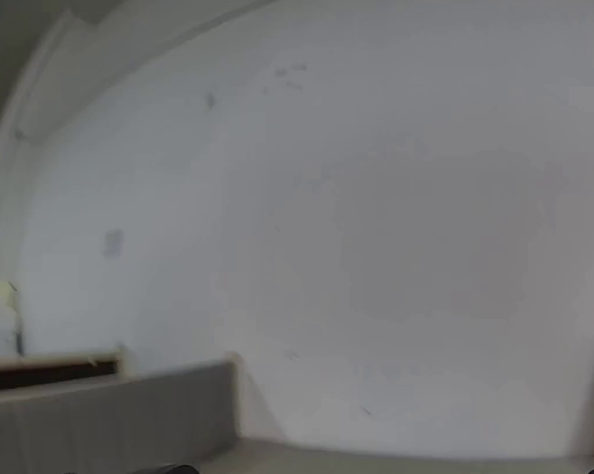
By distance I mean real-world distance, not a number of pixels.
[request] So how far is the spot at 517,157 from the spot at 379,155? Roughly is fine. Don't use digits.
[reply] Twenty-two inches
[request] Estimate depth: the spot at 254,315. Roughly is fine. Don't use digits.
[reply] Fifty-seven inches
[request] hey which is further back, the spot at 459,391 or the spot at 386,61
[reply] The spot at 386,61
